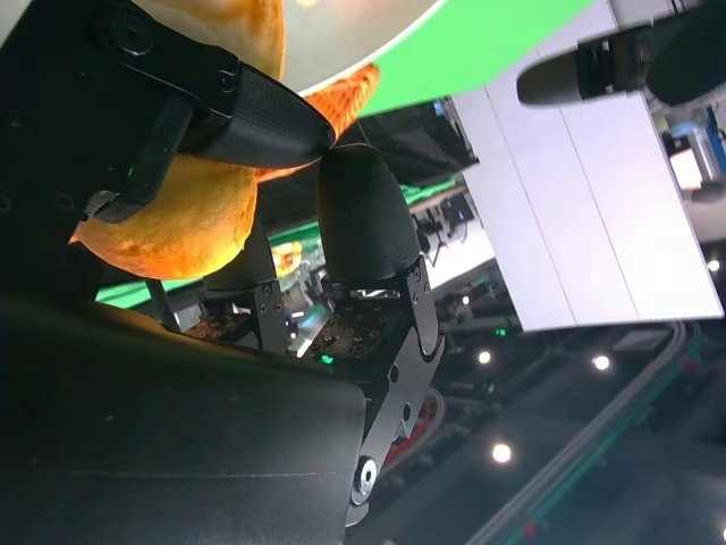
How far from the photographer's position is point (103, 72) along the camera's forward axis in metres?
0.064

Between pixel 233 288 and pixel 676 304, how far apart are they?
257.1 cm

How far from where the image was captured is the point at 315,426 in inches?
2.87

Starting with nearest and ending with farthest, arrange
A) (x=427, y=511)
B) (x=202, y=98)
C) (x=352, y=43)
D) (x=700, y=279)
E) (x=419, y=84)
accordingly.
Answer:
(x=202, y=98) → (x=352, y=43) → (x=419, y=84) → (x=700, y=279) → (x=427, y=511)

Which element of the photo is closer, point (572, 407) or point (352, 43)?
point (352, 43)

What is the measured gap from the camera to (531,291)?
9.173ft

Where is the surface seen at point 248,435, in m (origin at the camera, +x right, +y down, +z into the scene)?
(-0.017, 0.024, 0.063)

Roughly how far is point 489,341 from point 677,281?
4.056 m

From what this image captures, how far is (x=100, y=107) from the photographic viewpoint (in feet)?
0.208

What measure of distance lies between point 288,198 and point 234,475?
90.6 cm

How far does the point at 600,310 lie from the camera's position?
2.478 m

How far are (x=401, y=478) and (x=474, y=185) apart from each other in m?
2.852

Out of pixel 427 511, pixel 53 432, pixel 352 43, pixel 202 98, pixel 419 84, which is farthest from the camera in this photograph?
pixel 427 511

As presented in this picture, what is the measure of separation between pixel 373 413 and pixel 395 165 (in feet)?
3.321

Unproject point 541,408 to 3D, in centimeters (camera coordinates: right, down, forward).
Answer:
(165.9, 130.7, 419.3)

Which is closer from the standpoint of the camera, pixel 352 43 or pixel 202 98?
pixel 202 98

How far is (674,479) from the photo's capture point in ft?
8.751

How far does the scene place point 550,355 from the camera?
511.2cm

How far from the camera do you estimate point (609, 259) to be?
2.362m

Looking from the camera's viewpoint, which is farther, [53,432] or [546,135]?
[546,135]

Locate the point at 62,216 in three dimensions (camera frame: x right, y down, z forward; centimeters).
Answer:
(-4.2, -0.8, 5.9)

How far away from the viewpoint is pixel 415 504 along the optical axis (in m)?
3.686

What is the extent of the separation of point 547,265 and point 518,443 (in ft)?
6.463
